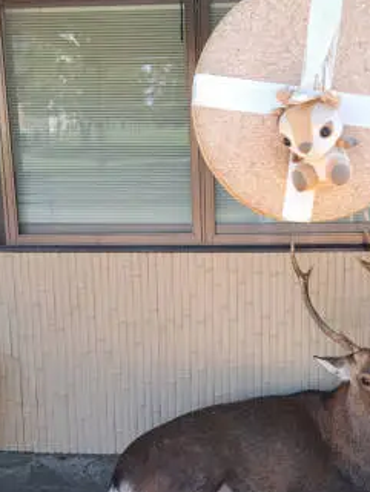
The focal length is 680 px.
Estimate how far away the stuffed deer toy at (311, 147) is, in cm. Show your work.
Opposite edges: (314, 91), (313, 190)
True span ≈ 23.7 cm
Span in the image = √((314 − 313)² + (190 − 91)²) = 99 px
Depth = focal length × true span ÷ span in the image = 680 × 23.7 ÷ 99 = 162.8 cm
